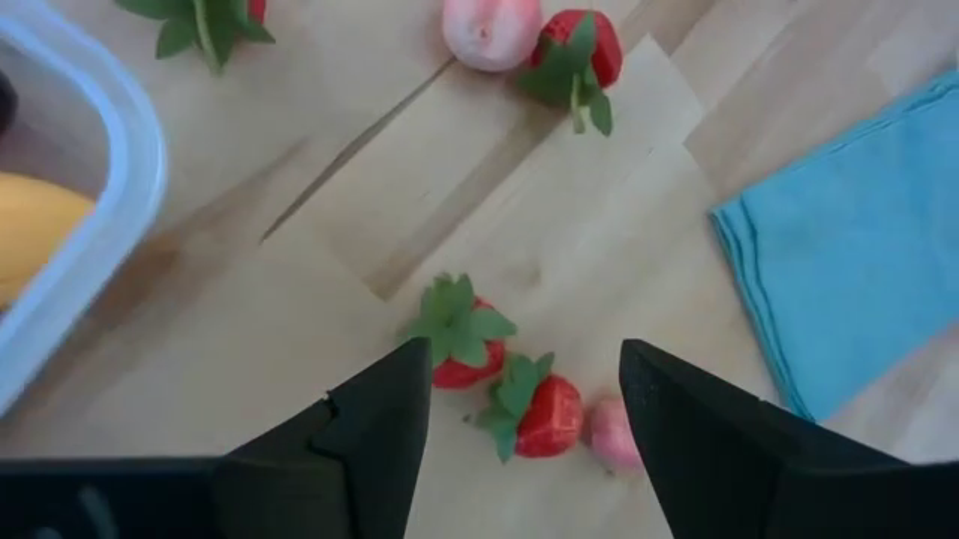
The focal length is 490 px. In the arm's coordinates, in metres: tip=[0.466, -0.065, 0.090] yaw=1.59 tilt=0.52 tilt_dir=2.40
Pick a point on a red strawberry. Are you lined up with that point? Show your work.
Red strawberry: at (465, 327)
Where the gripper would land: (463, 338)
Gap right in the image ≈ 0.002 m
Gap up in the image ≈ 0.004 m
Image right, in the arm's axes = (cos(yaw), sin(yaw)) = (cos(1.59), sin(1.59)) = (-0.019, 1.000)
Image up, in the arm's axes = (-sin(yaw), cos(yaw)) = (-1.000, -0.019)
Move = gap right · image right + gap up · image up = 0.002 · (-0.019, 1.000) + 0.004 · (-1.000, -0.019) = (-0.004, 0.002) m
Goal = tip + move = (0.466, -0.065) + (-0.004, 0.002) = (0.462, -0.063) m
Length of the move = √((-0.004)² + 0.002²) = 0.004 m
Lined up (within 0.02 m)? 0.004 < 0.02, so yes
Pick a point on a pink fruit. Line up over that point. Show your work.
Pink fruit: at (490, 27)
Where the gripper would land: (463, 338)
Gap right in the image ≈ 0.009 m
Gap up in the image ≈ 0.100 m
Image right, in the arm's axes = (cos(yaw), sin(yaw)) = (cos(1.59), sin(1.59)) = (-0.019, 1.000)
Image up, in the arm's axes = (-sin(yaw), cos(yaw)) = (-1.000, -0.019)
Move = gap right · image right + gap up · image up = 0.009 · (-0.019, 1.000) + 0.100 · (-1.000, -0.019) = (-0.100, 0.007) m
Goal = tip + move = (0.466, -0.065) + (-0.100, 0.007) = (0.366, -0.058) m
Length of the move = √((-0.100)² + 0.007²) = 0.100 m
Lined up before the move (within 0.02 m)? 0.100 ≥ 0.02, so no
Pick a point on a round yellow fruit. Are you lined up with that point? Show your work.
Round yellow fruit: at (45, 210)
Where the gripper would land: (463, 338)
Gap right in the image ≈ -0.111 m
Gap up in the image ≈ 0.038 m
Image right, in the arm's axes = (cos(yaw), sin(yaw)) = (cos(1.59), sin(1.59)) = (-0.019, 1.000)
Image up, in the arm's axes = (-sin(yaw), cos(yaw)) = (-1.000, -0.019)
Move = gap right · image right + gap up · image up = -0.111 · (-0.019, 1.000) + 0.038 · (-1.000, -0.019) = (-0.036, -0.112) m
Goal = tip + move = (0.466, -0.065) + (-0.036, -0.112) = (0.430, -0.177) m
Length of the move = √((-0.036)² + (-0.112)²) = 0.118 m
Lined up (within 0.02 m)? 0.118 ≥ 0.02, so no
